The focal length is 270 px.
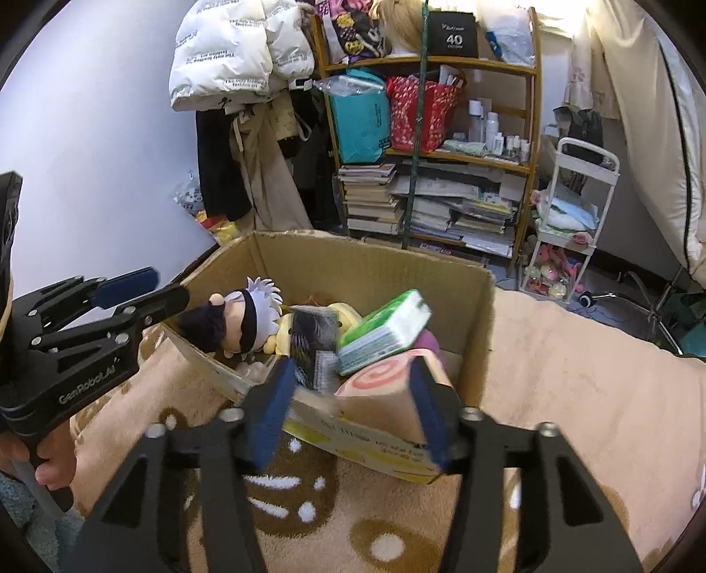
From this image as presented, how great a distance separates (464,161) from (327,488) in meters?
0.880

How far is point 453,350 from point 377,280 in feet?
0.344

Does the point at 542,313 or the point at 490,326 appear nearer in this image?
the point at 490,326

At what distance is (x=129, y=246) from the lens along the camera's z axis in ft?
2.714

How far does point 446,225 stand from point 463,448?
37.76 inches

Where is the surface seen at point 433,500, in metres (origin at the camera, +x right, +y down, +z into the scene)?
(0.066, 0.169, 0.166)

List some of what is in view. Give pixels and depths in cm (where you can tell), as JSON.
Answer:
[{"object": "green tissue pack", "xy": [383, 328], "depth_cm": 17.8}, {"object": "dark box", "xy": [313, 348], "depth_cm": 20.1}, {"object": "pink swirl cushion", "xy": [388, 388], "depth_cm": 13.1}, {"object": "yellow plush", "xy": [340, 310]}]

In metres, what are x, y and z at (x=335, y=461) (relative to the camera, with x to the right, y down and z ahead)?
(-0.014, 0.145, 0.201)

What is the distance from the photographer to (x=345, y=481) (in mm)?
187

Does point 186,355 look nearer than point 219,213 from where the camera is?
Yes

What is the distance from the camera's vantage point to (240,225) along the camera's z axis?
1.018 metres

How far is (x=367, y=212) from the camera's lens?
1.010 meters

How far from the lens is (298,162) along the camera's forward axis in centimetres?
98.8

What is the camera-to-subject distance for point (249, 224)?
103.1 cm

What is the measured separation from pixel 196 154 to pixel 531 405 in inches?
52.19

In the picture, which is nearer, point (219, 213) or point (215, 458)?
point (215, 458)

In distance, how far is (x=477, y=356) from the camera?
0.162 m

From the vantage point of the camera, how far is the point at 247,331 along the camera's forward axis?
24.0cm
